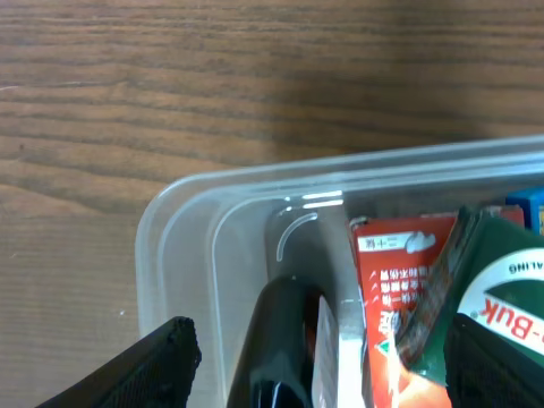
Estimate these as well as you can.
Input: The container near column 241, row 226 within 7 centimetres of the fingers' ends?
A: Yes
B: No
Output: B
Input: To point the jaws dead-on at the bottle, how much should they move horizontally and vertically in the tool frame?
A: left: 0.8 centimetres and down: 2.6 centimetres
B: left: 0.8 centimetres and up: 2.6 centimetres
Output: A
Input: What advance is still needed to bring the fingertips level with the bottle?
Output: 0.8 centimetres.
